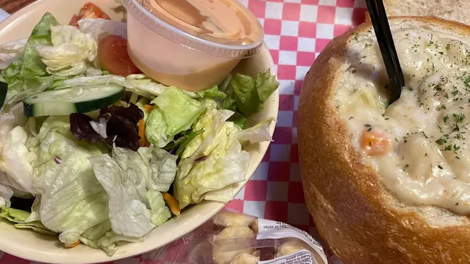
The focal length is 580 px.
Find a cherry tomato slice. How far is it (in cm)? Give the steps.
Position in the image: (115, 56)
Edges: (102, 37), (129, 74)
Span in pixels = √((129 - 102)² + (74 - 37)²) = 46 px
Actual span ≈ 2.5 cm
Depth = focal length · actual span / span in pixels = 580 · 2.5 / 46 = 31.5 cm
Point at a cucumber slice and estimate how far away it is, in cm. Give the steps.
Position in the image: (72, 100)
Edges: (23, 107), (124, 92)
Span in pixels = √((124 - 23)² + (107 - 92)²) = 102 px
Actual span ≈ 4.9 cm
Depth = focal length · actual span / span in pixels = 580 · 4.9 / 102 = 27.9 cm
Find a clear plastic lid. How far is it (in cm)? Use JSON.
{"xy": [191, 12], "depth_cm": 29.5}
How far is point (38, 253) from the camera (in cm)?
26.7
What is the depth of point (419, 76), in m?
0.295
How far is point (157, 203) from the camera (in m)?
0.283
